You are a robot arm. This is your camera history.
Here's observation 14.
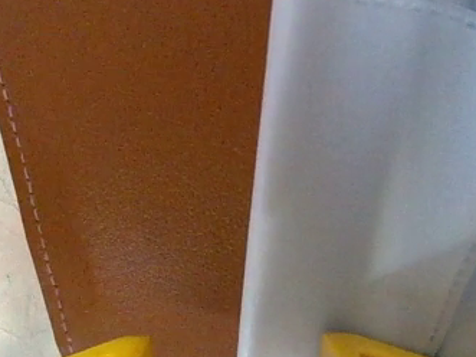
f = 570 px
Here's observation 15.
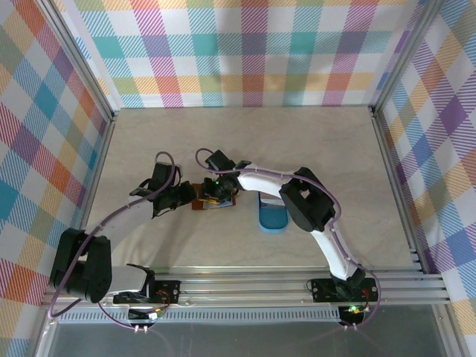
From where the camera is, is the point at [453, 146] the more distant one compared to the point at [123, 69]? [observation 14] no
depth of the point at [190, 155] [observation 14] approximately 10.2 centimetres
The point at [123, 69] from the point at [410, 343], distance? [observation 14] approximately 6.7 centimetres
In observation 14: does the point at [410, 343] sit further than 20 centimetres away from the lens no
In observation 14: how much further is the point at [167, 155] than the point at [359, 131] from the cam approximately 2.1 centimetres
